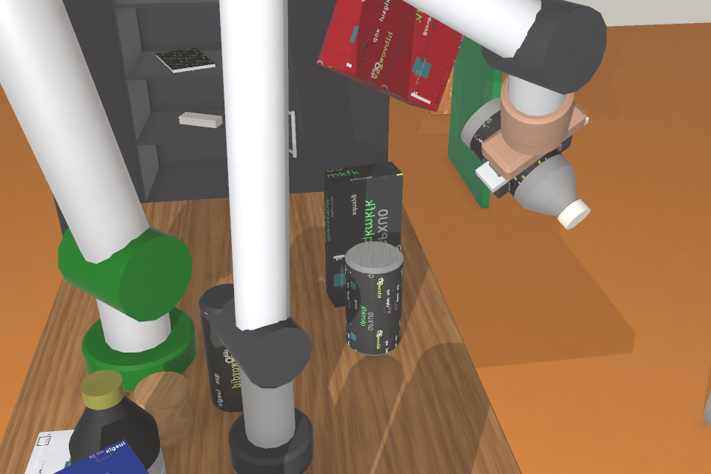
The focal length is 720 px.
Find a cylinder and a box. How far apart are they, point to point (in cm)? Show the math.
Cylinder: at (167, 405), depth ≈ 70.0 cm
Box: at (358, 215), depth ≈ 87.4 cm
Gap in the image plane ≈ 26.6 cm
Depth gap = 87.4 − 70.0 = 17.4 cm
Straight-line distance = √(gap in the image plane² + depth gap²) = √(26.6² + 17.4²) = 31.8 cm
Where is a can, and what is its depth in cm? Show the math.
Pixel: (373, 298)
Edge pixels: (374, 241), (374, 355)
Size in the image = 355 − 241 = 114 px
Physical size ≈ 13.2 cm
Distance from the camera = focal length × physical size ÷ size in the image = 720 × 13.2 ÷ 114 = 83.4 cm
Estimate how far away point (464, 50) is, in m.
2.864
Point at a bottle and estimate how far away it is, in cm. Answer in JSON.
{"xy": [115, 422], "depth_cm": 54.0}
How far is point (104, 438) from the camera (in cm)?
53.7
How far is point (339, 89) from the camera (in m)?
2.120
